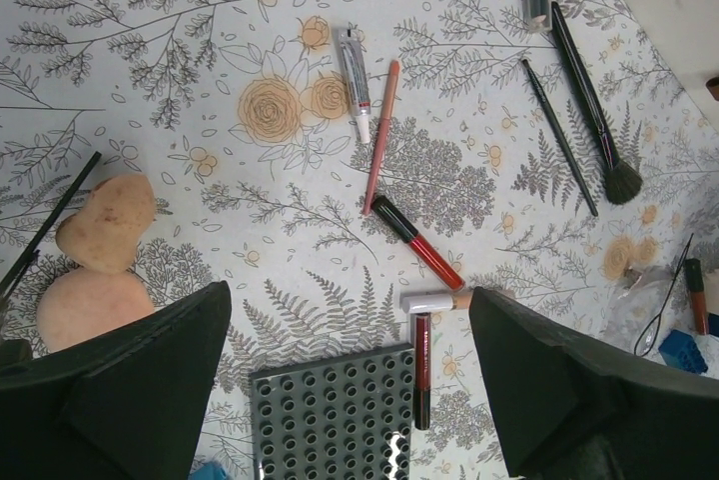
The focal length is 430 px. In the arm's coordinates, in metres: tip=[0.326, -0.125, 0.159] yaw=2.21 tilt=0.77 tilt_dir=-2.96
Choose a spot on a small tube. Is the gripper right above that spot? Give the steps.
Small tube: pixel (349, 44)
Spot straight below the gripper: (262, 232)
Error right in the picture ≈ 0.056 m
Error up in the picture ≈ 0.118 m
Picture right, in the arm's axes = (cos(yaw), sin(yaw)) = (cos(2.21), sin(2.21)) = (-0.597, 0.803)
Picture up, in the arm's axes = (-sin(yaw), cos(yaw)) = (-0.803, -0.597)
Move = error right × picture right + error up × picture up = 0.056 × (-0.597, 0.803) + 0.118 × (-0.803, -0.597) = (-0.128, -0.025) m
Target = tip + move = (0.326, -0.125) + (-0.128, -0.025) = (0.198, -0.150) m
Length of the move = √((-0.128)² + (-0.025)²) = 0.130 m
Lined up (within 0.02 m)? 0.130 ≥ 0.02, so no
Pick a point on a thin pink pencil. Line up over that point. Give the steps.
Thin pink pencil: pixel (395, 64)
Spot straight below the gripper: (262, 232)
Error right in the picture ≈ 0.092 m
Error up in the picture ≈ 0.110 m
Picture right, in the arm's axes = (cos(yaw), sin(yaw)) = (cos(2.21), sin(2.21)) = (-0.597, 0.803)
Picture up, in the arm's axes = (-sin(yaw), cos(yaw)) = (-0.803, -0.597)
Move = error right × picture right + error up × picture up = 0.092 × (-0.597, 0.803) + 0.110 × (-0.803, -0.597) = (-0.143, 0.008) m
Target = tip + move = (0.326, -0.125) + (-0.143, 0.008) = (0.183, -0.117) m
Length of the move = √((-0.143)² + 0.008²) = 0.143 m
Lined up to begin with (within 0.02 m)? 0.143 ≥ 0.02, so no
